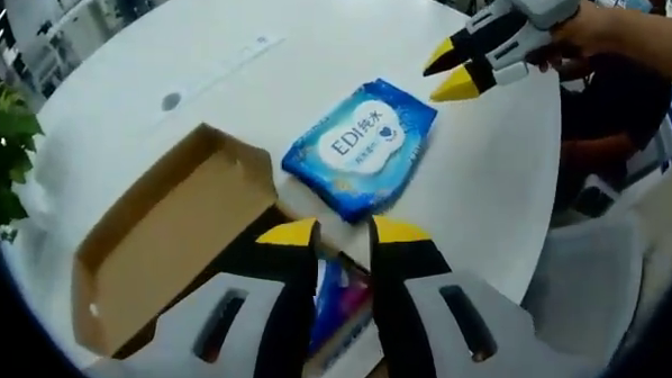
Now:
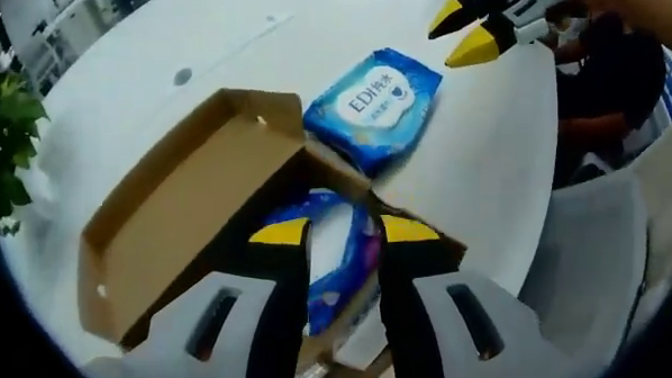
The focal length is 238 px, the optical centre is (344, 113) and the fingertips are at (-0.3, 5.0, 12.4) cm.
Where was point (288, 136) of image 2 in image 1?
[261, 188]
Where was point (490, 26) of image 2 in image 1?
[472, 67]
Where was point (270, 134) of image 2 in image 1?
[246, 181]
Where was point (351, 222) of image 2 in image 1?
[324, 274]
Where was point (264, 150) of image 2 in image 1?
[240, 198]
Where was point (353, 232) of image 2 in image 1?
[326, 284]
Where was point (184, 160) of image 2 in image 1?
[175, 187]
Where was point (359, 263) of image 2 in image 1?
[333, 312]
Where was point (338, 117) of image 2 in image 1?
[320, 160]
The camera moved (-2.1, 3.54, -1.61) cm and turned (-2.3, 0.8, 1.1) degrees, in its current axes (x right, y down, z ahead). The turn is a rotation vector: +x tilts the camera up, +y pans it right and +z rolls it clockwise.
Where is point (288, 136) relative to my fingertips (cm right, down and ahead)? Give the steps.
In image 1: (261, 188)
Lens distortion: too large to triangulate
Depth ≈ 20.0 cm
Right of the camera ≈ -4.9 cm
Down from the camera ≈ 1.9 cm
From the fingertips = (right, down, depth) − fingertips = (-4.9, 1.9, 20.0) − (-0.3, 5.0, 12.4) = (-4.6, -3.1, 7.6) cm
Would the fingertips close on that exact spot? no
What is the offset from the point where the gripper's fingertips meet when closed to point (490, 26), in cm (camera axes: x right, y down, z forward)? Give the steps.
In image 1: (472, 67)
Lens distortion: too large to triangulate
Depth ≈ 15.9 cm
Right of the camera ≈ 12.0 cm
Down from the camera ≈ -7.2 cm
From the fingertips = (right, down, depth) − fingertips = (12.0, -7.2, 15.9) − (-0.3, 5.0, 12.4) = (12.3, -12.2, 3.5) cm
Would the fingertips close on that exact spot? no
